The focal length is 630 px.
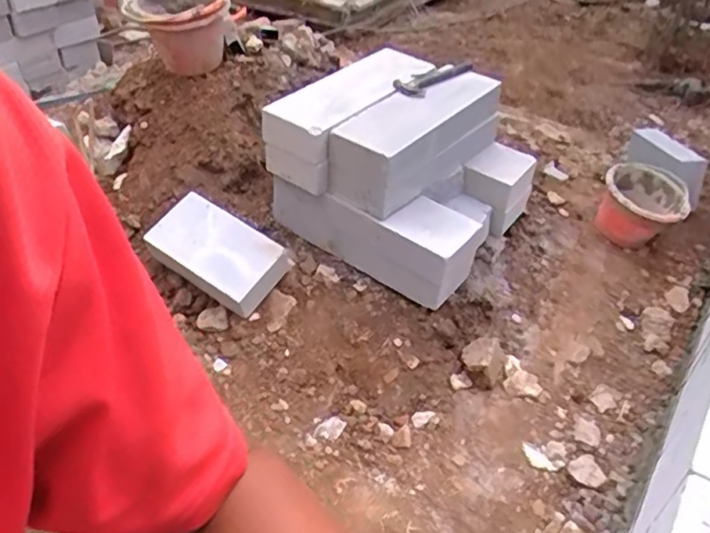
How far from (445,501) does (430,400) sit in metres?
0.263

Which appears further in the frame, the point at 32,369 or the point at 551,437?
the point at 551,437

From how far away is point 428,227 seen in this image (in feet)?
5.497

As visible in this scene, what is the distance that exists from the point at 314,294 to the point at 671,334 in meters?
1.057

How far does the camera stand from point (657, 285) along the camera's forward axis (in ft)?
6.679

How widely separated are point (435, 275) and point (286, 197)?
1.652 feet

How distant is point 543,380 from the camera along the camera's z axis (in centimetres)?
169.4

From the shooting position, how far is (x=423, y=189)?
1.739 meters

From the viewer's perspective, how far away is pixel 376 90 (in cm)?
169.1

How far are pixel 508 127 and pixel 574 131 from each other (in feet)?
0.901

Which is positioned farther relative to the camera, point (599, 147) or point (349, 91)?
point (599, 147)

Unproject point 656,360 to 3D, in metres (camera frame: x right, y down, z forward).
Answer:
(0.866, 0.269, 1.799)

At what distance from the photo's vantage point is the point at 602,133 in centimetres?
272.9

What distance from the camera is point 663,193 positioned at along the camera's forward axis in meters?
2.068

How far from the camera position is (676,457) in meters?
1.442

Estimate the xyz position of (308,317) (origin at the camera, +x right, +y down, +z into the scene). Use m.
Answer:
(-0.124, 0.135, 1.680)

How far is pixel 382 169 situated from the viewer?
1.567 metres

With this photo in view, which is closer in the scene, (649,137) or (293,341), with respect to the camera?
(293,341)

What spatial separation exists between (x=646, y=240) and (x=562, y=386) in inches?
26.99

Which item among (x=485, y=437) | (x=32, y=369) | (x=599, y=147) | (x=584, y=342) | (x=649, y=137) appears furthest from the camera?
(x=599, y=147)

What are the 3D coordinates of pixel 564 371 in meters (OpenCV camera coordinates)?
(0.580, 0.292, 1.737)

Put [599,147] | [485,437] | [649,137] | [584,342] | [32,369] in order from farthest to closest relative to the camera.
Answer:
[599,147]
[649,137]
[584,342]
[485,437]
[32,369]

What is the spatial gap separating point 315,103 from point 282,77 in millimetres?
332
